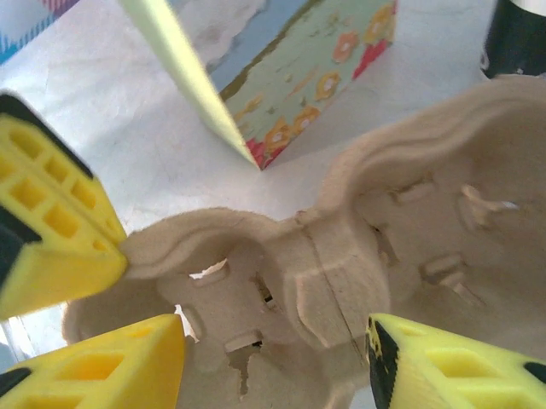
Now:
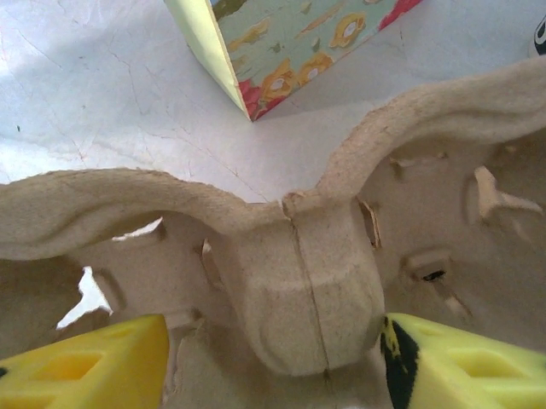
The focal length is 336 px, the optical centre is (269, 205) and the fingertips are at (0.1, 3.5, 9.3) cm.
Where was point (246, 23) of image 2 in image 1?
[245, 99]
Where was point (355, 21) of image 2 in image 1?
[331, 77]
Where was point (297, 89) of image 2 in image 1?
[294, 138]
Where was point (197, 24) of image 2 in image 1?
[208, 105]
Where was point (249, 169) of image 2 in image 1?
[265, 209]
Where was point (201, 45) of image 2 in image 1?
[213, 119]
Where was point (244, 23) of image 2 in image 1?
[243, 99]
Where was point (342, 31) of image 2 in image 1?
[322, 86]
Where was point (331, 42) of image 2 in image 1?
[315, 96]
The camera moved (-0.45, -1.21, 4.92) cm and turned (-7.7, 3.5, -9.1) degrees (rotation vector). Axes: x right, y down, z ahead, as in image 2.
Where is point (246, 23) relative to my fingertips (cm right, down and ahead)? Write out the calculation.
In image 1: (245, 99)
Lens distortion: small
With the camera's turn undone = (245, 99) rotated by (7.7, -3.5, 9.1) degrees = (244, 42)
Shift in y = 42 - 23 = 19 px
Pixels from centre = 42 - 205 = -163 px
Depth = (focal length × move down - pixels from centre × move ahead) / shift = (336 × (-1.21) - (-163) × 4.92) / 19 = (-406.56 - (-801.96)) / 19 = 395.4 / 19 = 20.8 cm
Right of the camera = (x - centre x) × depth / focal length = (246 - 269) × 20.8 / 336 = -1.4 cm
Down from the camera = (y - centre y) × depth / focal length = (23 - 205) × 20.8 / 336 = -11.3 cm
Offset = (right, down, depth) - fingertips = (-1.4, -11.3, 20.8) - (0.1, 3.5, 9.3) = (-1.5, -14.8, 11.5) cm
Is that point where the fingertips would close? no
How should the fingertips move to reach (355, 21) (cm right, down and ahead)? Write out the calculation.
In image 1: (331, 77)
Lens distortion: small
With the camera's turn undone = (331, 77) rotated by (7.7, -3.5, 9.1) degrees = (337, 35)
Shift in x = 337 - 355 = -18 px
Pixels from centre = 337 - 269 = 68 px
Depth = (focal length × move right - pixels from centre × move ahead) / shift = (336 × (-0.45) - 68 × 4.92) / (-18) = (-151.2 - 334.56) / (-18) = -485.76 / (-18) = 27.0 cm
Right of the camera = (x - centre x) × depth / focal length = (355 - 269) × 27.0 / 336 = 6.9 cm
Down from the camera = (y - centre y) × depth / focal length = (21 - 205) × 27.0 / 336 = -14.8 cm
Offset = (right, down, depth) - fingertips = (6.9, -14.8, 27.0) - (0.1, 3.5, 9.3) = (6.8, -18.3, 17.7) cm
Is that point where the fingertips would close? no
